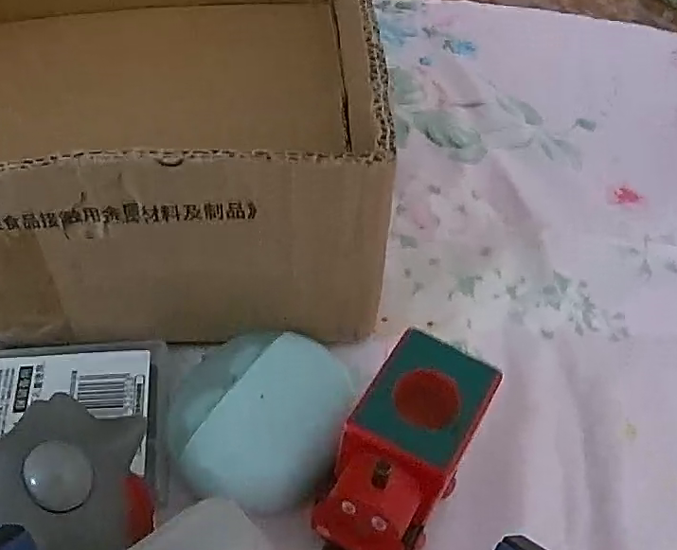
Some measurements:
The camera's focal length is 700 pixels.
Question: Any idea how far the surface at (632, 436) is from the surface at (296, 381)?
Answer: 0.113m

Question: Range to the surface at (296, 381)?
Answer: 0.199m

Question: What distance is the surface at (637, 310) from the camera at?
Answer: 0.254m

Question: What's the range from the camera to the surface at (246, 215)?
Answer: 0.183m

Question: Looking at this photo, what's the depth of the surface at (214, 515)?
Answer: 0.157m

